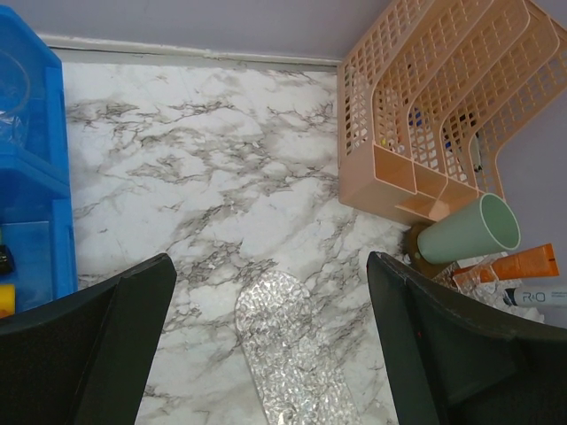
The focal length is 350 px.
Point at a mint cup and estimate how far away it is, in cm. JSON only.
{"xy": [483, 227], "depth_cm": 46.8}
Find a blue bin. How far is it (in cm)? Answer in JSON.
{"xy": [36, 219], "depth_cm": 34.2}
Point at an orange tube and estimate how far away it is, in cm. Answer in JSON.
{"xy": [536, 261], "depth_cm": 48.5}
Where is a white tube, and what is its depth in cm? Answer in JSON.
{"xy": [524, 296], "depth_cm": 47.9}
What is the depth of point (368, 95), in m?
0.574
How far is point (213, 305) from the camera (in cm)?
40.8
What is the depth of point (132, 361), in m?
0.108
